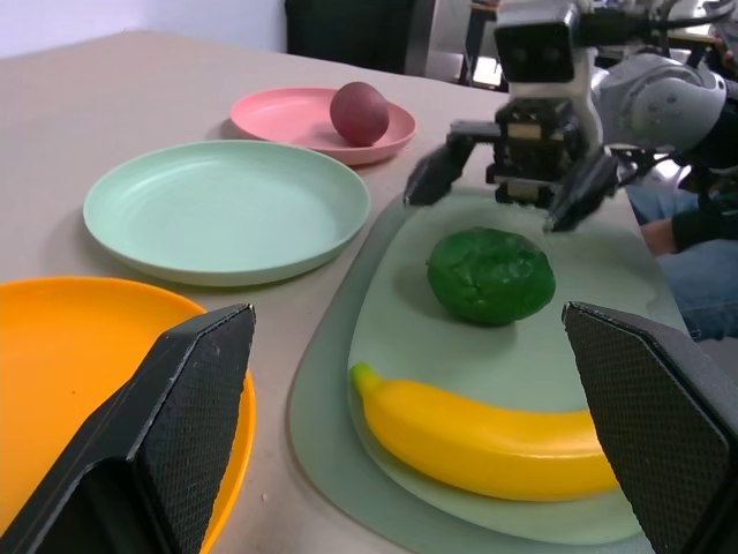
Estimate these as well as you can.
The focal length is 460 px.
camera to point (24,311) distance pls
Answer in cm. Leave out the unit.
22.4
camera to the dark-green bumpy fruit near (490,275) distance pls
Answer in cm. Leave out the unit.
23.5
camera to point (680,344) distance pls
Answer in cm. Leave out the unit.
7.2
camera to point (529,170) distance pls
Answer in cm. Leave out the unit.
27.4
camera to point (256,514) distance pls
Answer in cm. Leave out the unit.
16.8
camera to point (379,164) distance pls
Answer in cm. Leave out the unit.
43.7
